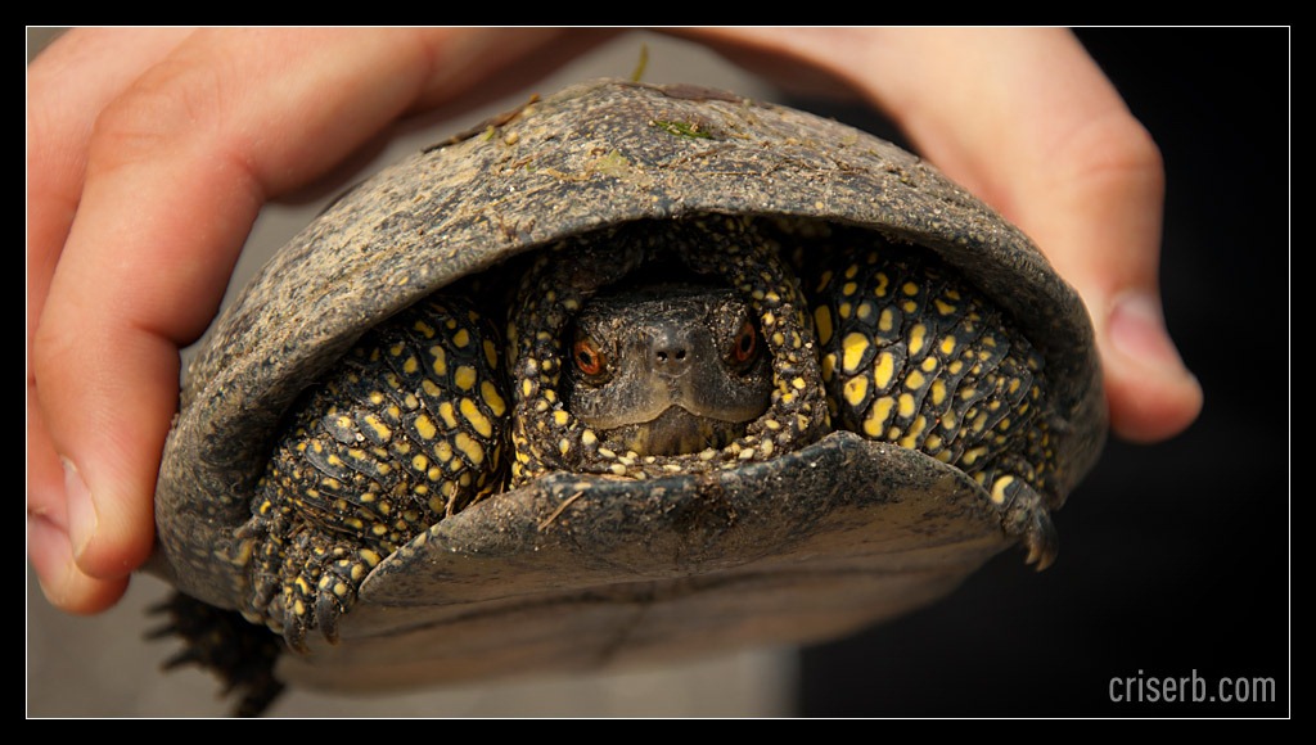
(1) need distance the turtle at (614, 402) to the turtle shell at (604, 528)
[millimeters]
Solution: 16 millimetres
